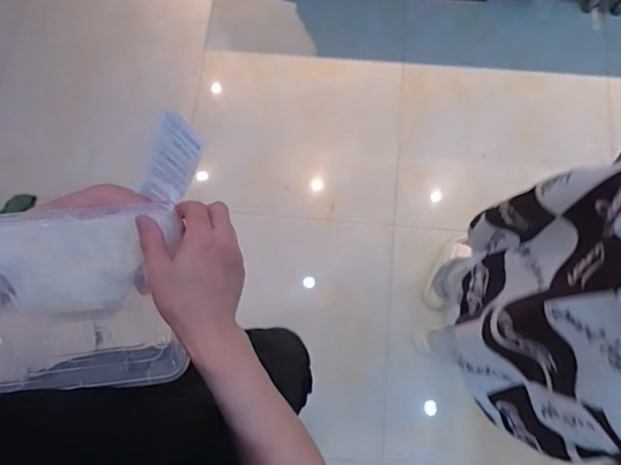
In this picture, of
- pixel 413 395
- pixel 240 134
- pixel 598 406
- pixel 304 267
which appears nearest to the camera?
pixel 598 406

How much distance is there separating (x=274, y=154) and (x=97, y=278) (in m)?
1.383

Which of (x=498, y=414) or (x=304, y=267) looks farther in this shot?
(x=304, y=267)

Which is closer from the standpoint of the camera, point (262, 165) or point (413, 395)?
point (413, 395)

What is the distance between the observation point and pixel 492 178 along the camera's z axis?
1734mm

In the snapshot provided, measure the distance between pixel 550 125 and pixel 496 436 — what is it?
1076 millimetres

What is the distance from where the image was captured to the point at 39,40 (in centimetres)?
158.6

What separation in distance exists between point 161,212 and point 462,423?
1.299 meters

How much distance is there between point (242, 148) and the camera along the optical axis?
5.779 feet

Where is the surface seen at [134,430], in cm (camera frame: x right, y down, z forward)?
(-16.1, 18.2, 41.3)

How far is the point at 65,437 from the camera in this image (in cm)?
40.0

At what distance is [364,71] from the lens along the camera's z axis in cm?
166.5

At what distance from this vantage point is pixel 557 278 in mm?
535

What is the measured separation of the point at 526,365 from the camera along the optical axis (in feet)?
2.028

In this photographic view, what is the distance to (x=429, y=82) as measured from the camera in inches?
65.73

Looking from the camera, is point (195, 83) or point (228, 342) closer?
point (228, 342)

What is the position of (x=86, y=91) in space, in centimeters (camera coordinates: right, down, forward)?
(-85.8, -54.0, 172.4)

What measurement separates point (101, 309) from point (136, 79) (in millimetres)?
1467

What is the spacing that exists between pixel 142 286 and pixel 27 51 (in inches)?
61.32

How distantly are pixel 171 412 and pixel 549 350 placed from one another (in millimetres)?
456

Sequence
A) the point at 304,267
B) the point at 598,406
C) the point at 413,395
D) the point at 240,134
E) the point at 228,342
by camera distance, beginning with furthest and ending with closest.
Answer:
the point at 240,134 → the point at 304,267 → the point at 413,395 → the point at 598,406 → the point at 228,342

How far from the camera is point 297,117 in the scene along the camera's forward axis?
5.702 ft

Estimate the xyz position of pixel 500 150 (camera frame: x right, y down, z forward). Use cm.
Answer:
(71.8, -30.9, 169.9)
